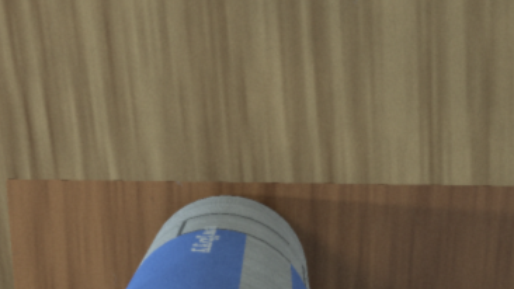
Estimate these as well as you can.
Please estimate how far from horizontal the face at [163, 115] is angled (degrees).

0°

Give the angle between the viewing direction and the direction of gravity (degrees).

10°

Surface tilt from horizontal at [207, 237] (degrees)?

90°

